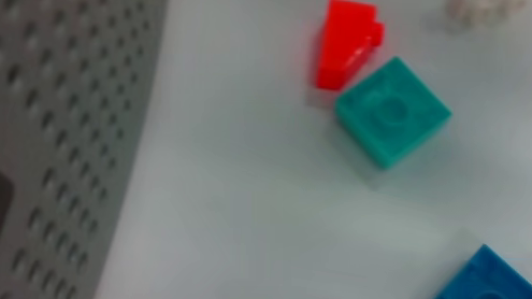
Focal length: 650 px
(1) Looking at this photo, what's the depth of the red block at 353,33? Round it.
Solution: 25 centimeters, roughly.
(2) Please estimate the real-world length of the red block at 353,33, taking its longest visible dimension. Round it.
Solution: I'd put the red block at 353,33 at 3 centimeters.
